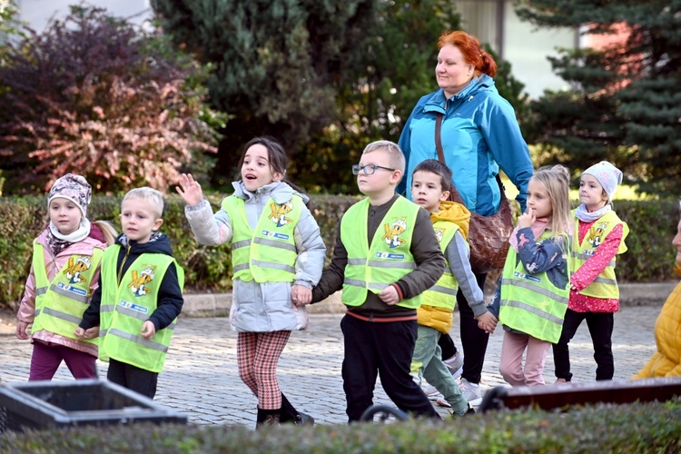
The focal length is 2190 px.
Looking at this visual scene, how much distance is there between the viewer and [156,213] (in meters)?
10.7

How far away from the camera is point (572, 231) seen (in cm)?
1190

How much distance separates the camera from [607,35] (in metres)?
33.5

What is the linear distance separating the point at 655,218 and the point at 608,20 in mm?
5498

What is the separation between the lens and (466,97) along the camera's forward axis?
12820 millimetres

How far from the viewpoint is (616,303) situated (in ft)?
44.5

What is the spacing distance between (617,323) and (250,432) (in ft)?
51.2

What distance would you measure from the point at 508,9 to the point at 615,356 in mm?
33126

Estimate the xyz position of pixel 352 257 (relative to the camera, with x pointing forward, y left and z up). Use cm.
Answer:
(1070, -6, -15)

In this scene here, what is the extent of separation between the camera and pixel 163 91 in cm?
2392

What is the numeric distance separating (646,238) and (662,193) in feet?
15.9

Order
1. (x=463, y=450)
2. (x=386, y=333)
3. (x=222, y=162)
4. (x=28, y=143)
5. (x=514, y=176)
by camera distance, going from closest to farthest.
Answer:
(x=463, y=450) → (x=386, y=333) → (x=514, y=176) → (x=28, y=143) → (x=222, y=162)

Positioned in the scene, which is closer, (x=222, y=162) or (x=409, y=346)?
(x=409, y=346)

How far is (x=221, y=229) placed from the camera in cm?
1111

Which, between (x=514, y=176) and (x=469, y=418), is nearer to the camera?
(x=469, y=418)

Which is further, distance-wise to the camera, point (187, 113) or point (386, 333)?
point (187, 113)

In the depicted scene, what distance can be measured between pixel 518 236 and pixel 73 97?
487 inches

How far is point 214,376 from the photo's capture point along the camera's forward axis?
15.0 meters

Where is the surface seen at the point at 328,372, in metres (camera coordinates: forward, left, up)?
(15.55, 0.09, -1.04)

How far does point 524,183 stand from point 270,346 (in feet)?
7.52

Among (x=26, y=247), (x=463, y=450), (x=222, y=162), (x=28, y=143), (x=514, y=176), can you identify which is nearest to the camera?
(x=463, y=450)

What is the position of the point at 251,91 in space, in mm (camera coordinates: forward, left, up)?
(27516, 1115, 1709)

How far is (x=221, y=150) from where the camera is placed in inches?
1169
